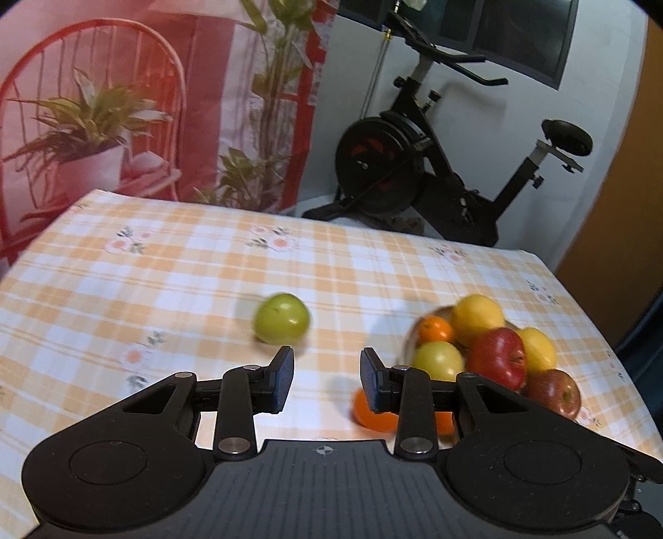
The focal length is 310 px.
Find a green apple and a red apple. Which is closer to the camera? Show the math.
Green apple: pixel (281, 321), depth ≈ 24.3 cm
Red apple: pixel (496, 356), depth ≈ 21.9 cm
Comparison: 21.9 < 24.3
Closer to the camera: red apple
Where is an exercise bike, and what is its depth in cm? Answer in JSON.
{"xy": [381, 154], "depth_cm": 125.2}
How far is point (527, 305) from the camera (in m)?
0.390
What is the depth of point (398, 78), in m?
1.075
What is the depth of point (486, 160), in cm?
119.6
